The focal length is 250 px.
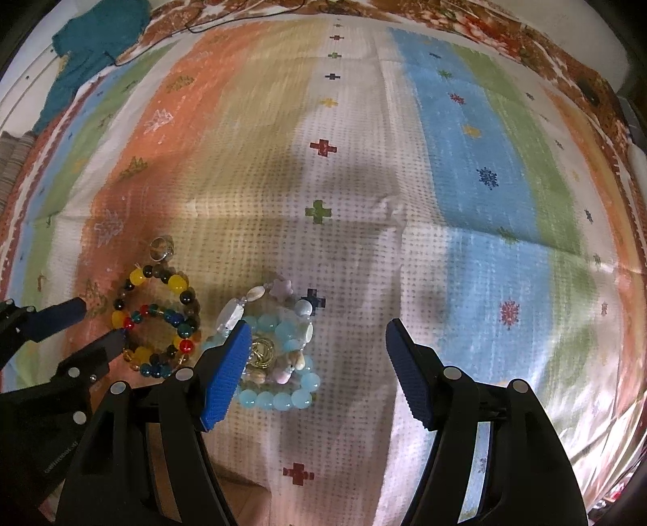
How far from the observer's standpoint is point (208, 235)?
15.7 centimetres

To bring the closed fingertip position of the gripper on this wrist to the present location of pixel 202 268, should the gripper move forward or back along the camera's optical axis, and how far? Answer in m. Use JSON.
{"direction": "forward", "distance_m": 0.023}

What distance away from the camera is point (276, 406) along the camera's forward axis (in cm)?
12.5

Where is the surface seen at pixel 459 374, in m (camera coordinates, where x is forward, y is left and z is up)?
(0.070, -0.047, -0.038)

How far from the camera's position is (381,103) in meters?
0.191

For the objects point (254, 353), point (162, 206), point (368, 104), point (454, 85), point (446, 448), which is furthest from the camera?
point (454, 85)

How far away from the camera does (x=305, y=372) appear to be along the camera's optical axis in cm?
13.1

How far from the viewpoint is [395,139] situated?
17.7 cm

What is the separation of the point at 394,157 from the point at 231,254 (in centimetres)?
13.7

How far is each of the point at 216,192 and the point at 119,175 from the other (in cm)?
13.5

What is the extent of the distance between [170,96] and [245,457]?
362 millimetres

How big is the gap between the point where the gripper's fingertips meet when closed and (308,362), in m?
0.021

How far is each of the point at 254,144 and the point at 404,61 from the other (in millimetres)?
225

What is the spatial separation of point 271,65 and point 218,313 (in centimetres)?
26.9

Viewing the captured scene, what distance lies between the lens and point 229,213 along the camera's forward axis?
161mm

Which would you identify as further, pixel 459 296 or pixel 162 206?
pixel 162 206

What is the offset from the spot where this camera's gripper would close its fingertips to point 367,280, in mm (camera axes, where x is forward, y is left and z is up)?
(16, -25, 27)

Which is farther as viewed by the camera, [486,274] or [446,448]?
[486,274]

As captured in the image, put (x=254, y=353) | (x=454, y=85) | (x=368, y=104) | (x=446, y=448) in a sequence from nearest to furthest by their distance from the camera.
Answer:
(x=446, y=448)
(x=254, y=353)
(x=368, y=104)
(x=454, y=85)

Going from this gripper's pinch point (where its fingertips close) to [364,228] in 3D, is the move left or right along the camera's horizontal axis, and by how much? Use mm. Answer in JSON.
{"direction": "right", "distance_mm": 25}

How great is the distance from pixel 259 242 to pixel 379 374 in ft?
0.356

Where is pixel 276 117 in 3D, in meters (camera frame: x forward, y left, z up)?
(0.187, 0.040, 0.128)

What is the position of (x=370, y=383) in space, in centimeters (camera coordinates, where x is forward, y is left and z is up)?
(13.0, -2.7, -6.8)

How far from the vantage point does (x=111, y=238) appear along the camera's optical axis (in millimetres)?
158

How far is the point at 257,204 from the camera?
6.27 inches

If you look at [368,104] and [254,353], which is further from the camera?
[368,104]

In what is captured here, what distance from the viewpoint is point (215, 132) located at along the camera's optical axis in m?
0.186
